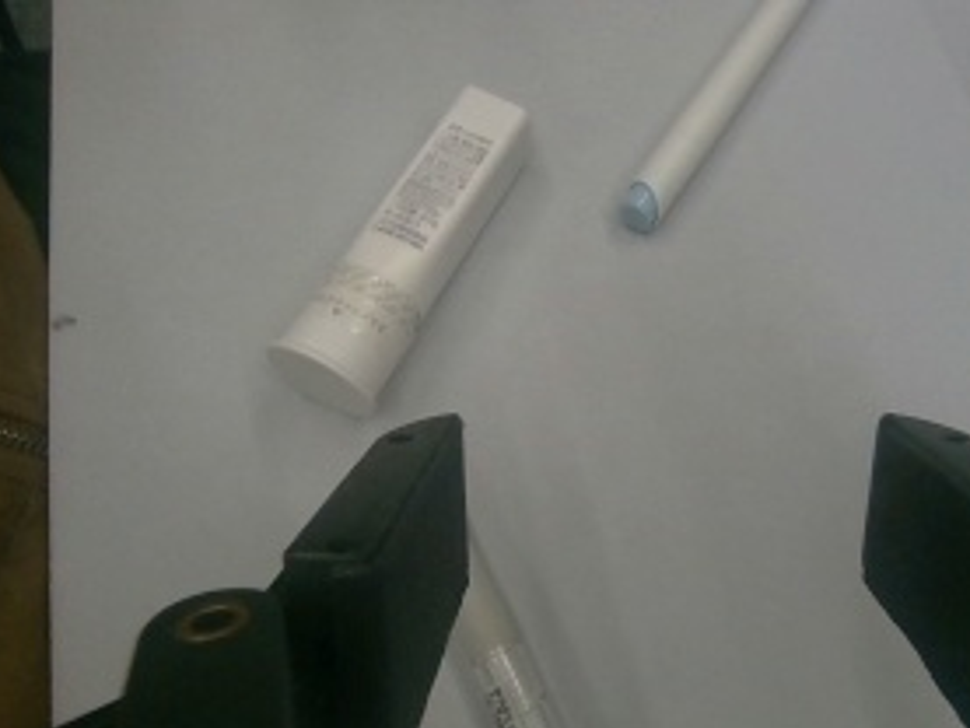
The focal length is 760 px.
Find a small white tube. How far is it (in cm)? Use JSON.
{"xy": [337, 355], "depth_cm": 16.4}
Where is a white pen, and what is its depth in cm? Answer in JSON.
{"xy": [530, 719], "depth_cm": 15.6}
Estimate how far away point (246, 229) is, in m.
0.20
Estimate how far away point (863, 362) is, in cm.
20.7
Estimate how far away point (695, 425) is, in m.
0.20
